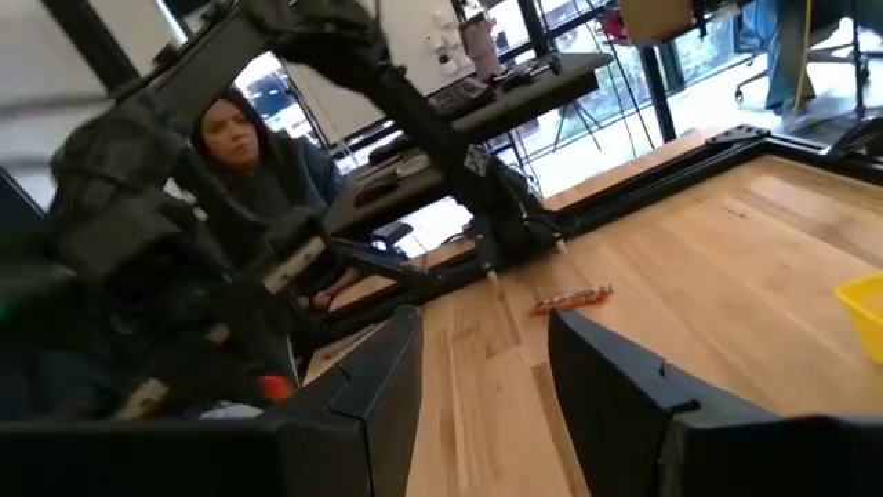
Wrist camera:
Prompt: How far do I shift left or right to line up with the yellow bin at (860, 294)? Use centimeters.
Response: 27.3 cm right.

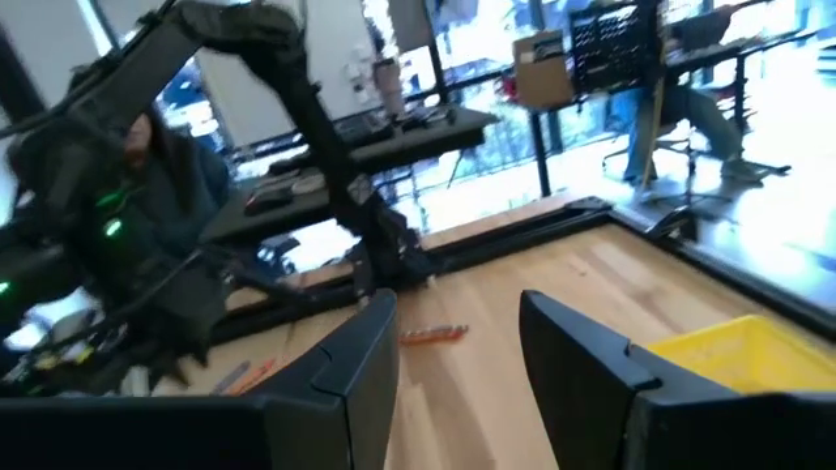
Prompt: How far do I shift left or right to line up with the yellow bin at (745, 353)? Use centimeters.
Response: 26.0 cm right.

